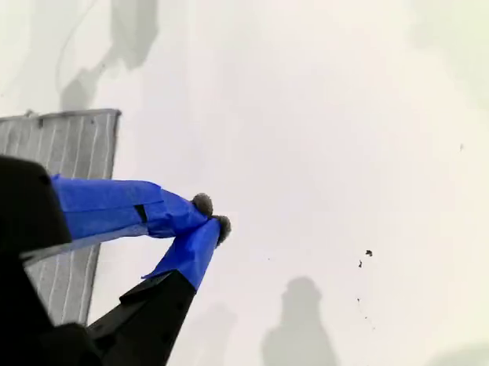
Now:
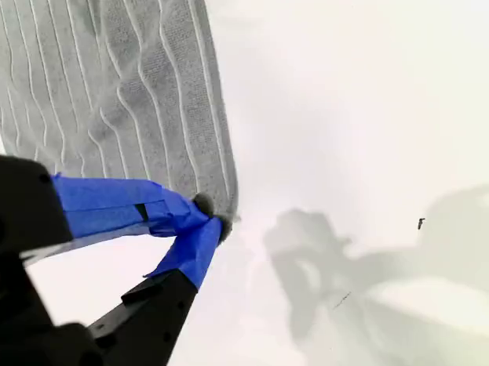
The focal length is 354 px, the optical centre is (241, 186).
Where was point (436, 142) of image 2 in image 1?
out of view
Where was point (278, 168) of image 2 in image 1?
out of view
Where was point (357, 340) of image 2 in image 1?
out of view
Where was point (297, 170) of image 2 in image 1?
out of view
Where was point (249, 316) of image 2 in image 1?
out of view
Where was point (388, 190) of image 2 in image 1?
out of view
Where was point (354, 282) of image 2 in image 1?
out of view
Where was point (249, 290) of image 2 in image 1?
out of view
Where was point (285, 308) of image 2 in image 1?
out of view
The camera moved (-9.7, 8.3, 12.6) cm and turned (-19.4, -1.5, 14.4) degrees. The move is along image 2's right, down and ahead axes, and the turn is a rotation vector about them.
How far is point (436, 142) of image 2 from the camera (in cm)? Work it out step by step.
Match in image 1: out of view, so can't triangulate
Depth by eye ≈ 14.4 cm
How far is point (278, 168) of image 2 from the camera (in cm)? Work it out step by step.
Match in image 1: out of view, so can't triangulate
Depth by eye ≈ 18.1 cm
